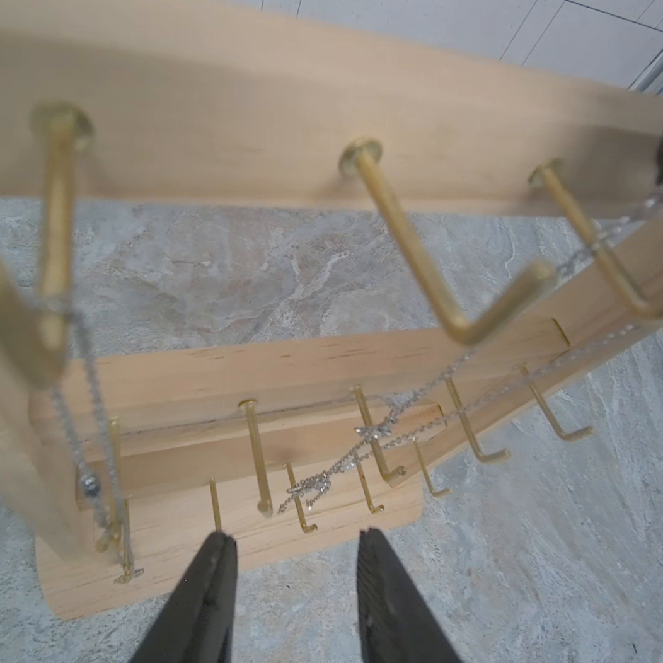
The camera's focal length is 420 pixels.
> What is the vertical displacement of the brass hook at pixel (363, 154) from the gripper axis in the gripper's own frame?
Up by 78 mm
